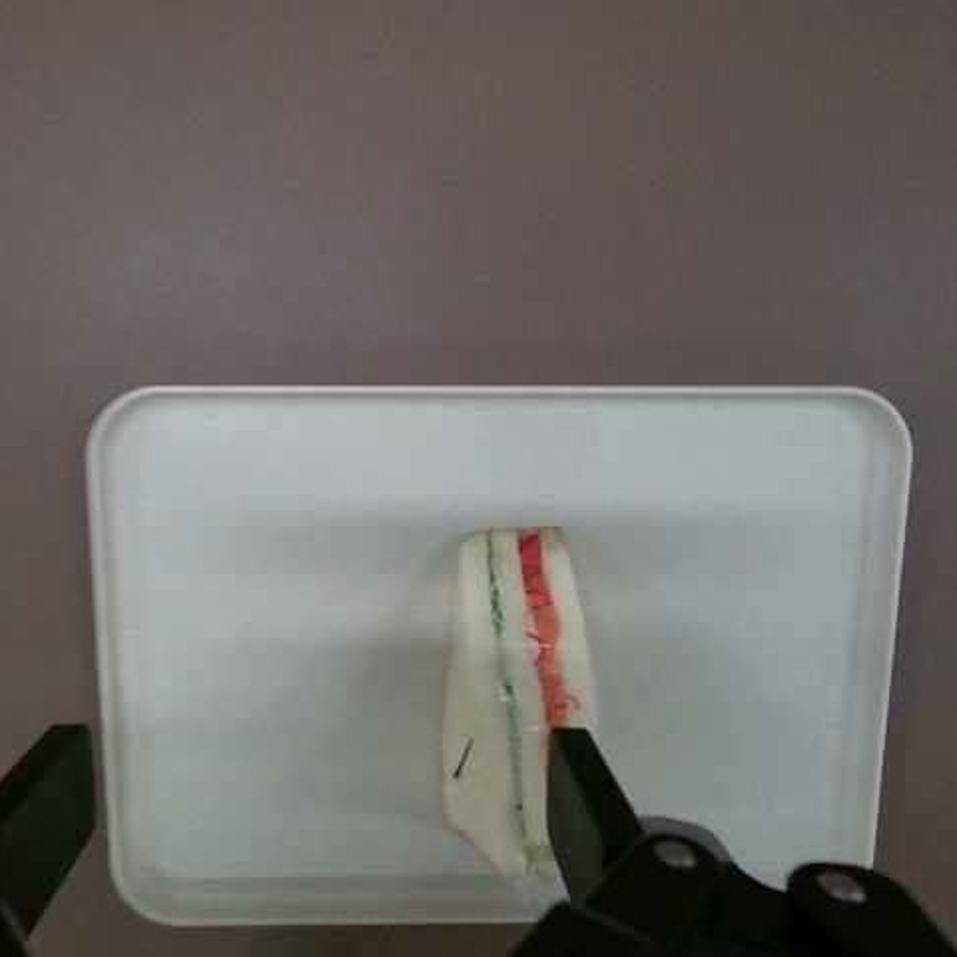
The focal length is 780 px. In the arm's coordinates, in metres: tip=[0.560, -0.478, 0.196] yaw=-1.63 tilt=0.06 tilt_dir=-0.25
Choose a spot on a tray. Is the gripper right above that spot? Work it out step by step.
Tray: at (280, 529)
Going straight down, the gripper lands at: (351, 554)
Error right in the picture ≈ -0.034 m
Error up in the picture ≈ 0.013 m
Picture right, in the arm's axes = (cos(yaw), sin(yaw)) = (cos(-1.63), sin(-1.63)) = (-0.059, -0.998)
Picture up, in the arm's axes = (-sin(yaw), cos(yaw)) = (0.998, -0.059)
Move = error right · picture right + error up · picture up = -0.034 · (-0.059, -0.998) + 0.013 · (0.998, -0.059) = (0.015, 0.033) m
Target = tip + move = (0.560, -0.478) + (0.015, 0.033) = (0.575, -0.445) m
Distance to move = √(0.015² + 0.033²) = 0.036 m
Lined up (within 0.02 m)? 0.036 ≥ 0.02, so no
